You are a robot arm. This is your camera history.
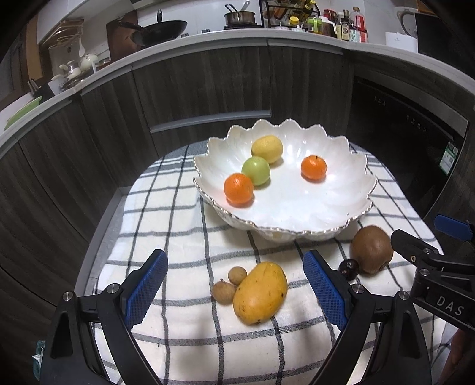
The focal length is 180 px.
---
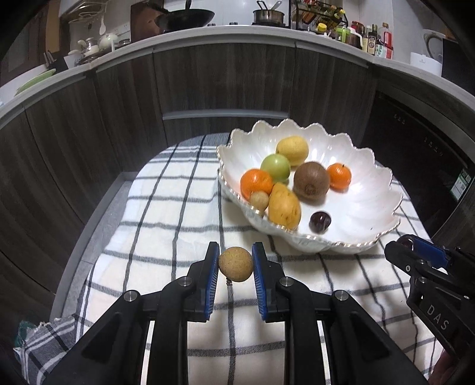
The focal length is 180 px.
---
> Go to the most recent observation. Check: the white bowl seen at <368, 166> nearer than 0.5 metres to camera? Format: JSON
{"value": true}
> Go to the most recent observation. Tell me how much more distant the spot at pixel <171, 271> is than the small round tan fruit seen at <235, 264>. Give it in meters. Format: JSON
{"value_m": 0.087}
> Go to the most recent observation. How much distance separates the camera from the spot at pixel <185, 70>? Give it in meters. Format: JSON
{"value_m": 0.597}
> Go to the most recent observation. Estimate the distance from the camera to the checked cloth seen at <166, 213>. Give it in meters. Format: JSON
{"value_m": 0.253}
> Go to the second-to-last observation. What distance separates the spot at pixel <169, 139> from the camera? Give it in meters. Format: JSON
{"value_m": 0.833}
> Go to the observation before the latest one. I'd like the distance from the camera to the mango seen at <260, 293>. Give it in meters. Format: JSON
{"value_m": 0.158}
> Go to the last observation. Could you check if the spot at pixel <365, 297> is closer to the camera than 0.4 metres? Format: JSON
{"value": true}
